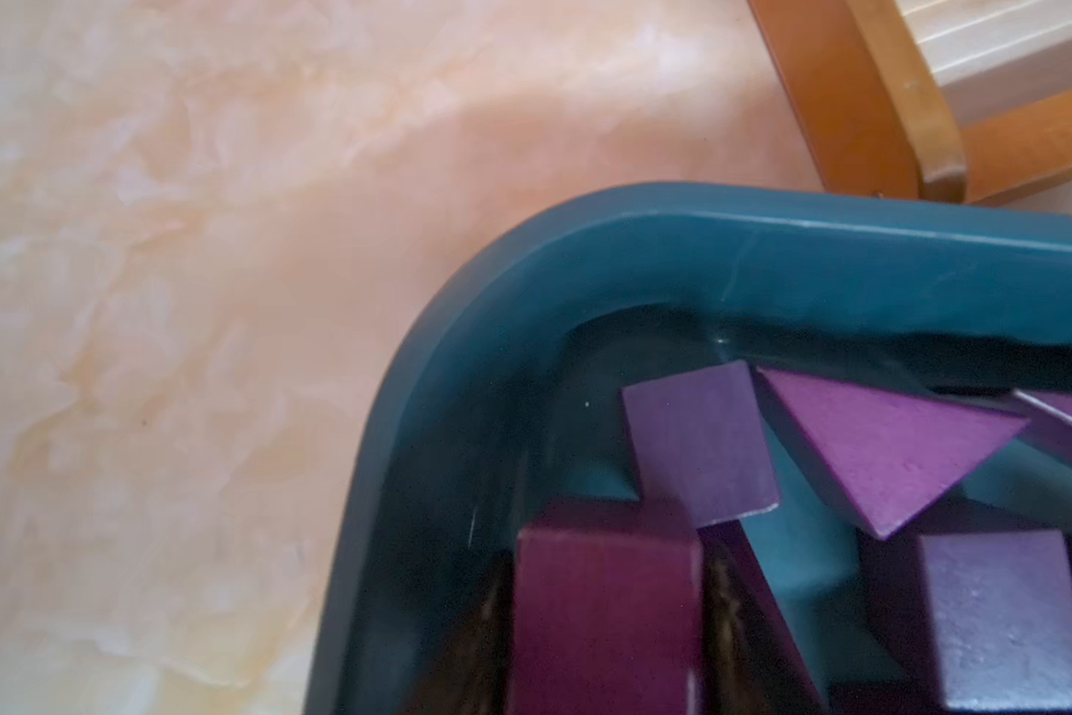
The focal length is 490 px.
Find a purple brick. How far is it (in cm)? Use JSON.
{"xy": [695, 416], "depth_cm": 10.3}
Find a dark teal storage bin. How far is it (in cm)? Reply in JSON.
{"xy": [993, 297], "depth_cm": 8.8}
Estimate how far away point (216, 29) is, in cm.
17.1
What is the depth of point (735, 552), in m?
0.103
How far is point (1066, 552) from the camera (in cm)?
9.9
